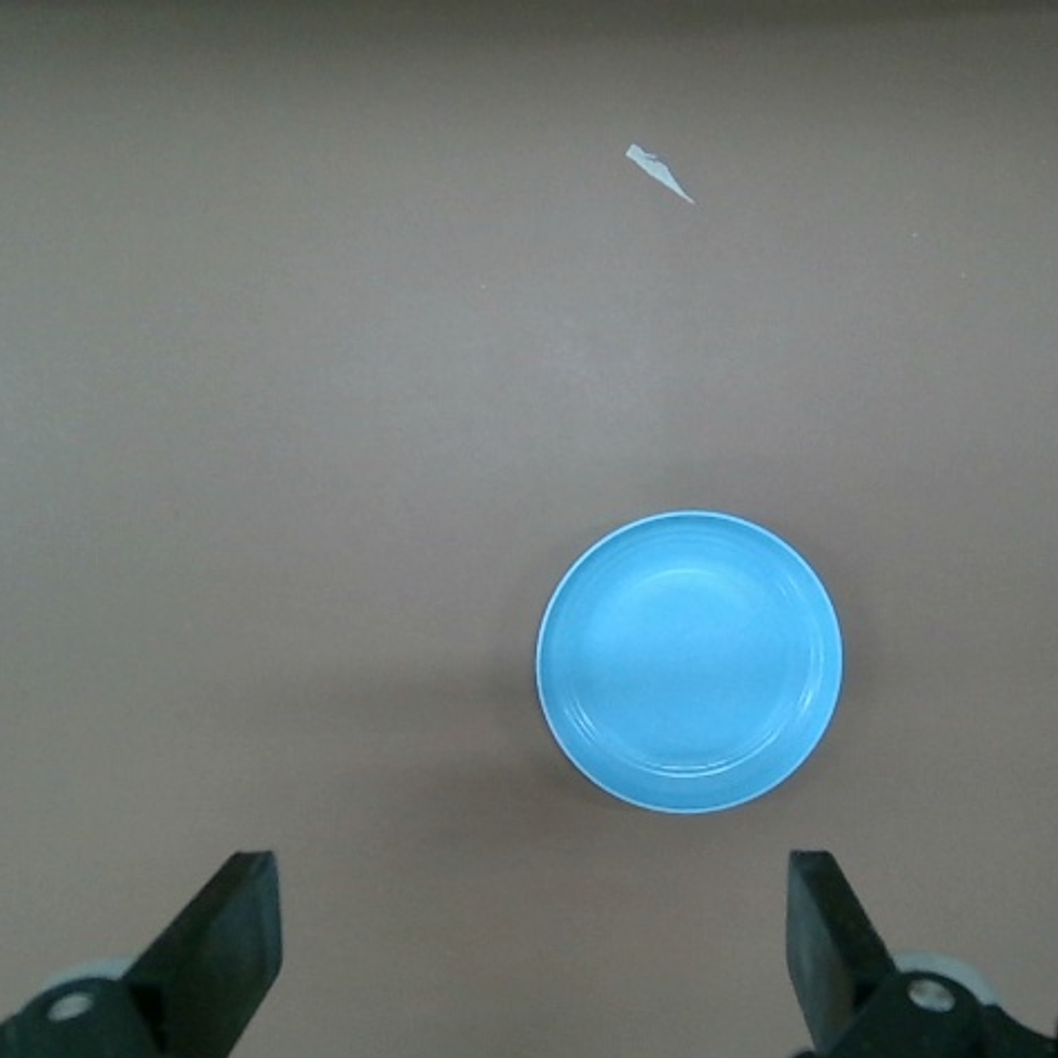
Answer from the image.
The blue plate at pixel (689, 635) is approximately 19.5 centimeters in width.
